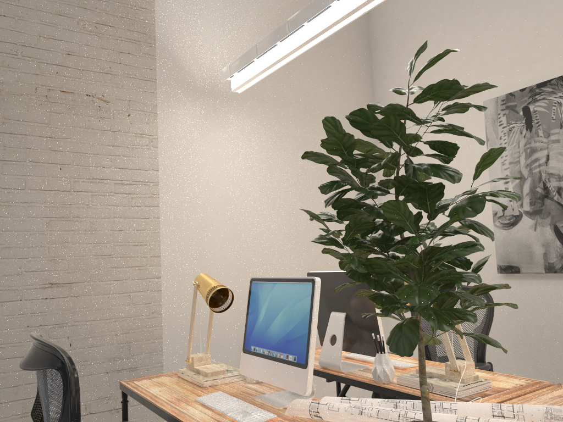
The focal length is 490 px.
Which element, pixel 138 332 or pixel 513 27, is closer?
pixel 138 332

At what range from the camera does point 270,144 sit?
3654mm

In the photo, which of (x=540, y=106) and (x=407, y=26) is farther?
(x=407, y=26)

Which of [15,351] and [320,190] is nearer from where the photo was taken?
[320,190]

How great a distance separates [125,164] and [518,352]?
2799 millimetres

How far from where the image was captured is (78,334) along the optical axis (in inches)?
110

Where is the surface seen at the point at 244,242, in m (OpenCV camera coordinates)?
(-0.26, 0.17, 3.44)

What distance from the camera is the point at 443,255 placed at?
3.05 feet

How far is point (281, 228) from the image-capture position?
363 centimetres

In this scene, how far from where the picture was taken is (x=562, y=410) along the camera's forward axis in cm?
143

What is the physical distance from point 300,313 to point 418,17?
10.0 feet

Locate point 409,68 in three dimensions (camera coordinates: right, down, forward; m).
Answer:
(0.31, -0.37, 1.19)

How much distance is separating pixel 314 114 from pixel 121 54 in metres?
1.53

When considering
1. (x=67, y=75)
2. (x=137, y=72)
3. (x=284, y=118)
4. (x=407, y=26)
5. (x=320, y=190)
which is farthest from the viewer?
(x=407, y=26)

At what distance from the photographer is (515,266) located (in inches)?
124

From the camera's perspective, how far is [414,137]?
117 centimetres

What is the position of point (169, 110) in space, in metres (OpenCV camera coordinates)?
(-0.74, -0.72, 3.23)

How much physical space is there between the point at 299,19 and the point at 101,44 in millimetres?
1358

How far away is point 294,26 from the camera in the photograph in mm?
2442

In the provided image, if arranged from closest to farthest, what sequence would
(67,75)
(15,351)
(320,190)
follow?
(320,190) → (15,351) → (67,75)

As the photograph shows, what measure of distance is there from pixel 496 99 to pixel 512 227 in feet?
2.85

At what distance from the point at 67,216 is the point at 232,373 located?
1.36 meters

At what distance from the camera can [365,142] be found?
1310mm
